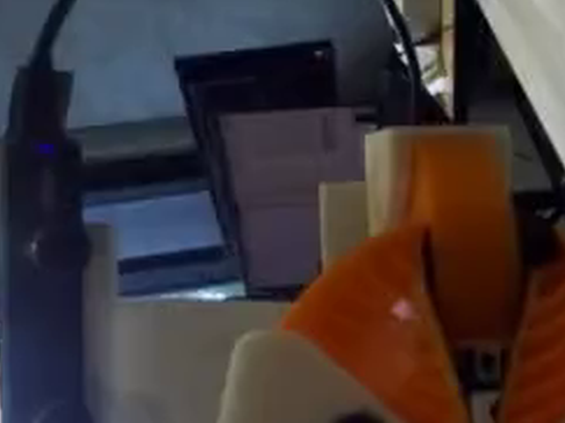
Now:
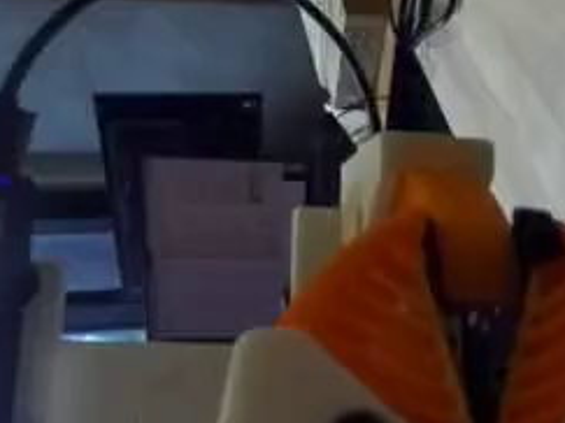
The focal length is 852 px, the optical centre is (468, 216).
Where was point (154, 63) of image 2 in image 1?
[231, 21]
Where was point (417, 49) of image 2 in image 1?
out of view
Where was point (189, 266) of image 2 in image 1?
[276, 214]
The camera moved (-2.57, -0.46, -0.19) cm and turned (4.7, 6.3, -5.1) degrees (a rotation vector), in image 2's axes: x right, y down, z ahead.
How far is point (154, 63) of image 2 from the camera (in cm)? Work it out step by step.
Match in image 1: (231, 21)
Lens distortion: small
Without the rotation = (231, 21) rotated by (-4.7, -6.3, 5.1) degrees = (147, 63)
Parallax in x = 147 − 154 = -7 px, too small to triangulate
Depth by eye ≈ 295.4 cm
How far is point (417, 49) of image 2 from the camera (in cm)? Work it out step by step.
Match in image 1: out of view, so can't triangulate
Depth by eye ≈ 87.0 cm
